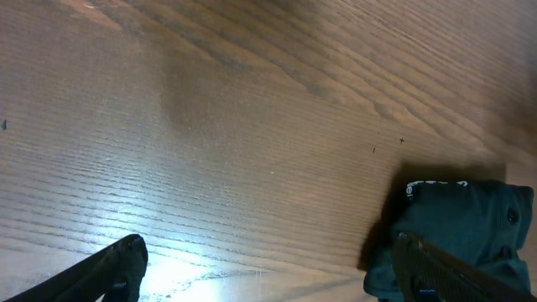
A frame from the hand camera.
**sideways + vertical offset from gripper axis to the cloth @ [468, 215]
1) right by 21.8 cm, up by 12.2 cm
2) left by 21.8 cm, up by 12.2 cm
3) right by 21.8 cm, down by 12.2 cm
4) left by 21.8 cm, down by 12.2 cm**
3) right by 21.8 cm, down by 12.2 cm

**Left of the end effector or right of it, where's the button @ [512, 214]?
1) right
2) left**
1) right

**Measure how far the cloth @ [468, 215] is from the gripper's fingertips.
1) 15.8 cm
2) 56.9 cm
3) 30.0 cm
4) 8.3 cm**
3) 30.0 cm

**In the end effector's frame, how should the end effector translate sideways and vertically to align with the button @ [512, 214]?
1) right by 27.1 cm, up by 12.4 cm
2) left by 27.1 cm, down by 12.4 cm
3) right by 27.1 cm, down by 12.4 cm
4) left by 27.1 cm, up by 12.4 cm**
3) right by 27.1 cm, down by 12.4 cm

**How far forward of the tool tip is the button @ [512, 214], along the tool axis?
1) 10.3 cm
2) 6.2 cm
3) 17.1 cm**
3) 17.1 cm

